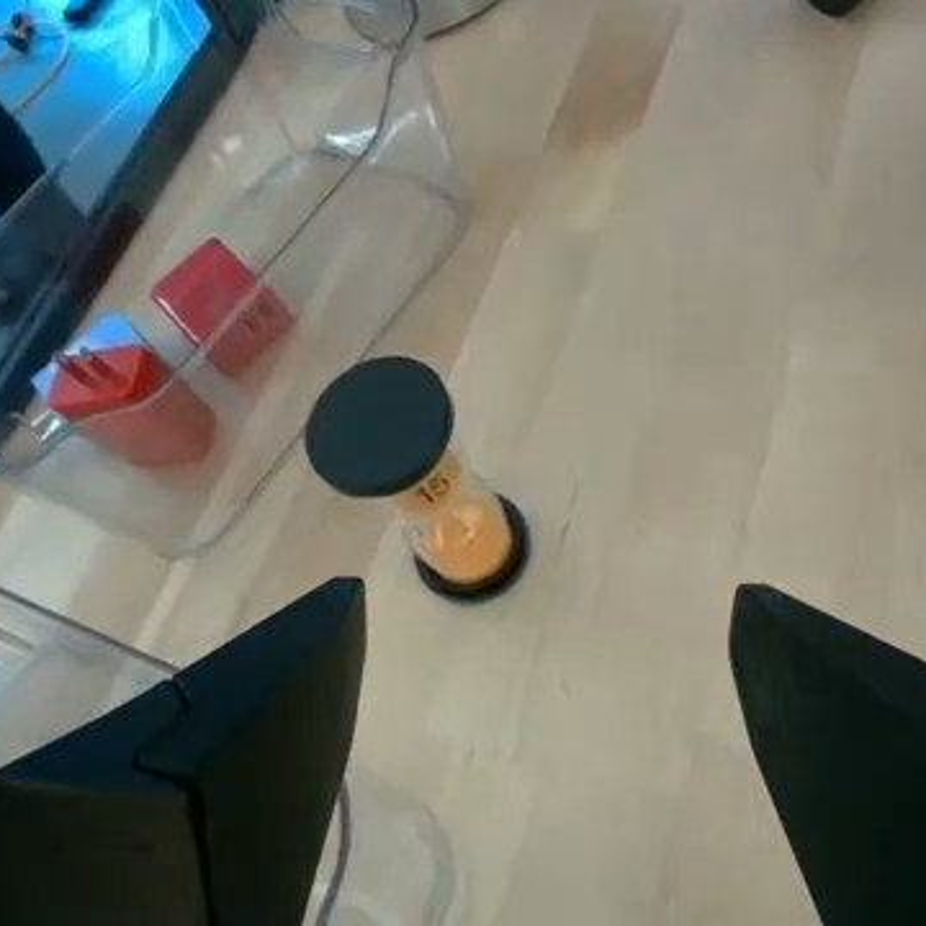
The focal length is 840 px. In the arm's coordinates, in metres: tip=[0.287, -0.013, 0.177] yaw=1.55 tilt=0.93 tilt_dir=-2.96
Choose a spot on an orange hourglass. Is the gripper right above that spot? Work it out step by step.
Orange hourglass: at (423, 495)
Where the gripper would land: (658, 830)
Offset right in the picture ≈ -0.054 m
Offset up in the picture ≈ 0.085 m
Picture right, in the arm's axes = (cos(yaw), sin(yaw)) = (cos(1.55), sin(1.55)) = (0.021, 1.000)
Picture up, in the arm's axes = (-sin(yaw), cos(yaw)) = (-1.000, 0.021)
Move = offset right · picture right + offset up · picture up = -0.054 · (0.021, 1.000) + 0.085 · (-1.000, 0.021) = (-0.086, -0.052) m
Goal = tip + move = (0.287, -0.013) + (-0.086, -0.052) = (0.201, -0.065) m
Distance to move = √((-0.086)² + (-0.052)²) = 0.100 m
Lined up (within 0.02 m)? 0.100 ≥ 0.02, so no
